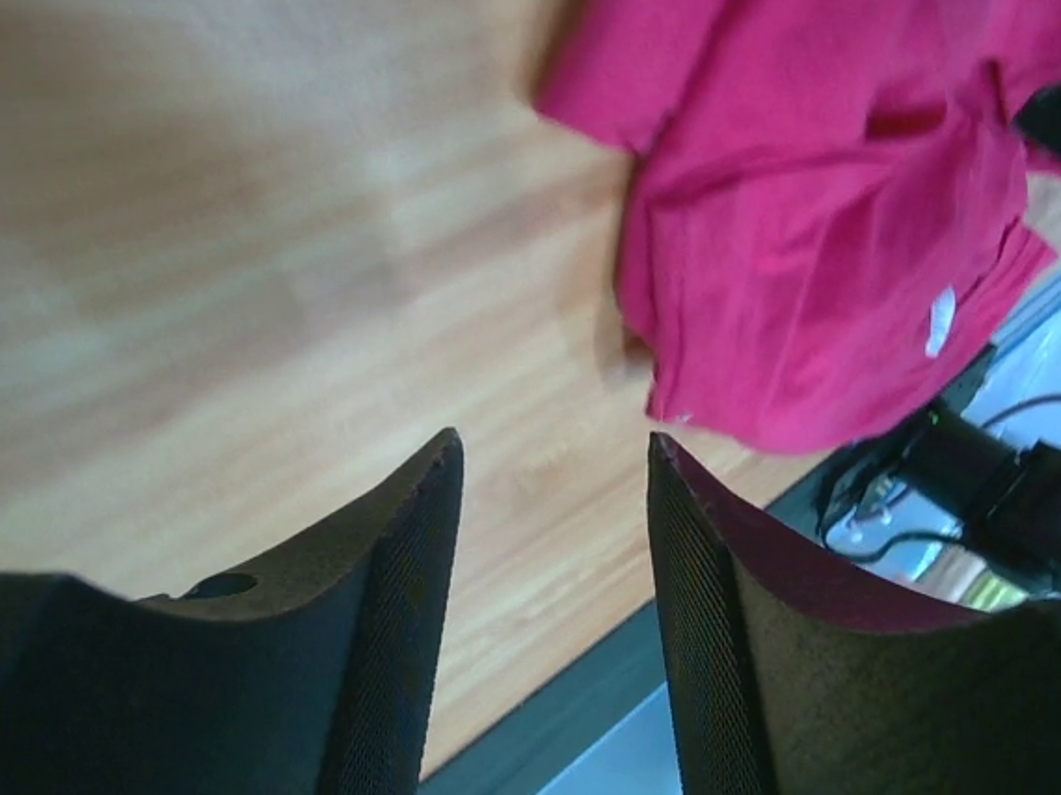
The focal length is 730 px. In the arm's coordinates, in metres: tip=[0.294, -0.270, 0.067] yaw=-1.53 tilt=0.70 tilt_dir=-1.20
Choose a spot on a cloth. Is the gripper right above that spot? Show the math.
Cloth: at (812, 69)
Where the gripper would land: (419, 330)
Error right in the picture: about 0.102 m
Error up in the picture: about 0.053 m
Picture right, in the arm's axes = (cos(yaw), sin(yaw)) = (cos(-1.53), sin(-1.53)) = (0.041, -0.999)
Picture up, in the arm's axes = (-sin(yaw), cos(yaw)) = (0.999, 0.041)
Move = error right * picture right + error up * picture up = 0.102 * (0.041, -0.999) + 0.053 * (0.999, 0.041) = (0.057, -0.100) m
Target = tip + move = (0.294, -0.270) + (0.057, -0.100) = (0.351, -0.370) m
Distance to move = sqrt(0.057^2 + (-0.100)^2) = 0.115 m
Lined up (within 0.02 m)? 0.115 >= 0.02, so no
